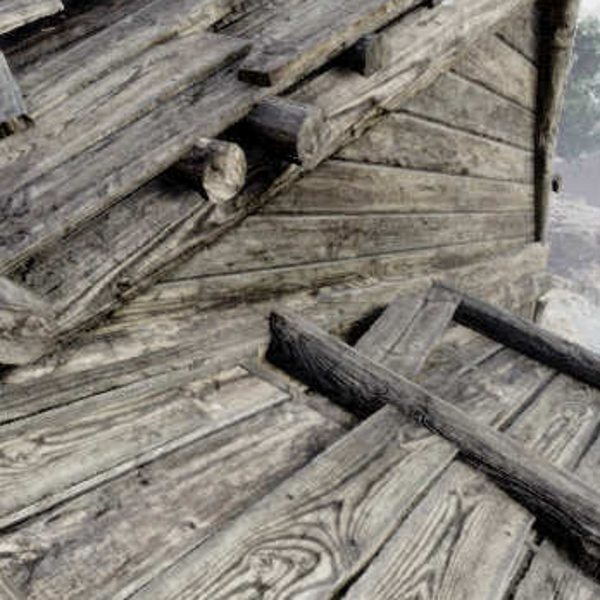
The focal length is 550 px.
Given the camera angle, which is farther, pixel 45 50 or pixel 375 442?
pixel 45 50

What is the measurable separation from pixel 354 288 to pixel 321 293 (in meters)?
0.40

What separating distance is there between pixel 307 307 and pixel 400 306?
2.69 feet

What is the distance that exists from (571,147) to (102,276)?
46.8 meters

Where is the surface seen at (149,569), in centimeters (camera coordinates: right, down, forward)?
(-46, 81, 153)

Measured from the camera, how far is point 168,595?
1.45m

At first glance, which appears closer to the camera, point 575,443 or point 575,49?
point 575,443

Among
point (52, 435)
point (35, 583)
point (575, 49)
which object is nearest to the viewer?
point (35, 583)

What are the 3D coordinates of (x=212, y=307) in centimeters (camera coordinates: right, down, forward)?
(-45, 5, 284)

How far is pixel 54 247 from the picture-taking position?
2083mm

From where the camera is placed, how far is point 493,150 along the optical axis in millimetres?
5228

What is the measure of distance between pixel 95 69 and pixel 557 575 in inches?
120

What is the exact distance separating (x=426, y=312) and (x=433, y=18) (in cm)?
170

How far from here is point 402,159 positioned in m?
3.90

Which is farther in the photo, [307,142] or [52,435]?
[307,142]

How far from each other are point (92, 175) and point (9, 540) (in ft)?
4.57

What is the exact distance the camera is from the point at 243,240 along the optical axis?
285 cm

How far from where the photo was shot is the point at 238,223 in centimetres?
266

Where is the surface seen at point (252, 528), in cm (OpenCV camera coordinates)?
(-16, 78, 176)

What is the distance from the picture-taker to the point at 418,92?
11.3 feet

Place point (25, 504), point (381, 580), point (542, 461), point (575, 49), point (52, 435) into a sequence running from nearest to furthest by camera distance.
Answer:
point (25, 504)
point (381, 580)
point (52, 435)
point (542, 461)
point (575, 49)

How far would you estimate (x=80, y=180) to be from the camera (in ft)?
7.20

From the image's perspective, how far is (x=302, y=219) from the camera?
10.5ft
